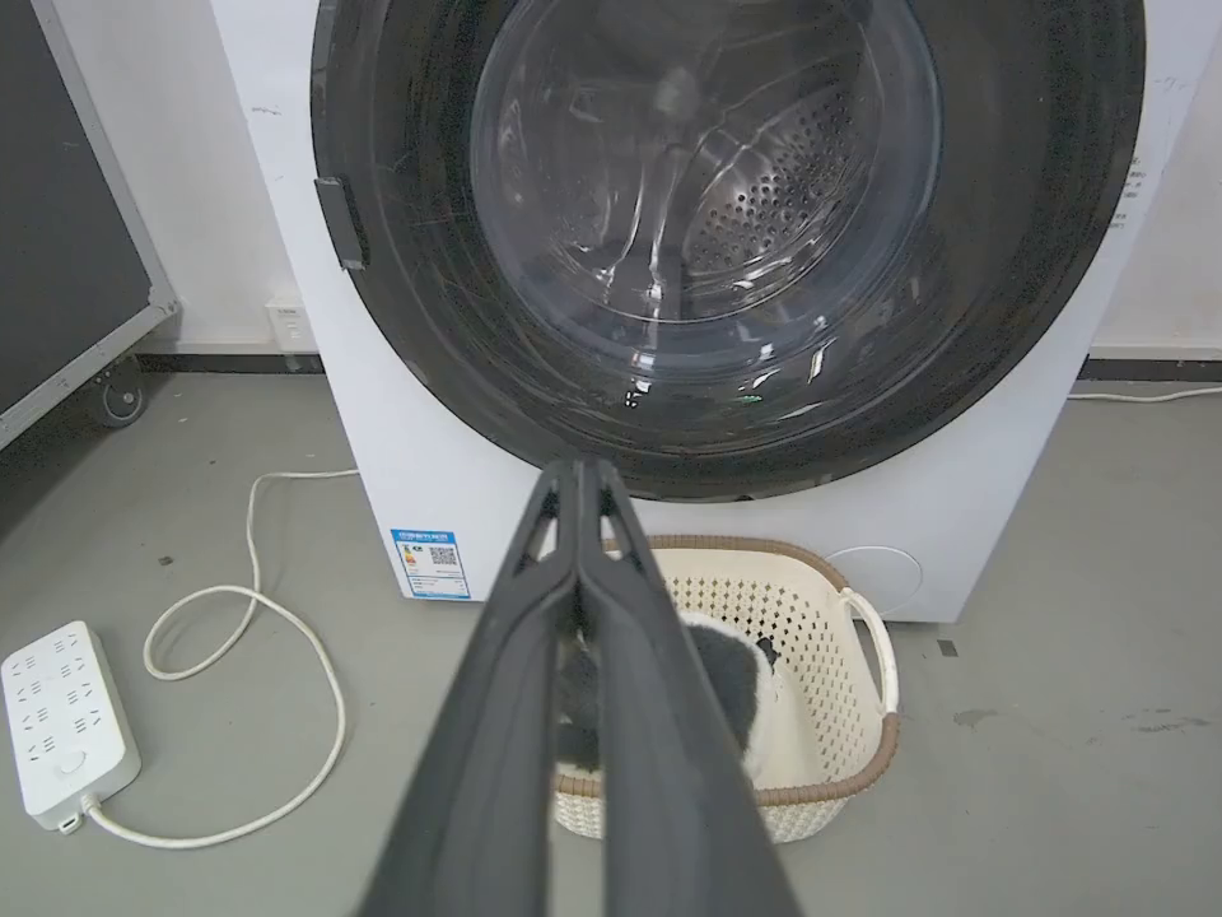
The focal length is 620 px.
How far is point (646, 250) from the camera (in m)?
0.486
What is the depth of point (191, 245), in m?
1.069
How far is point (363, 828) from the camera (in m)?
0.542
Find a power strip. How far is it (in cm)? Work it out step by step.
Position in the image: (77, 759)
Edge pixels: (13, 747), (121, 710)
Apparent span = √((121 − 13)² + (747 − 710)²) = 114 px
Physical span ≈ 10.7 cm
Distance from the camera = focal length × physical span ÷ apparent span = 620 × 10.7 ÷ 114 = 58.2 cm
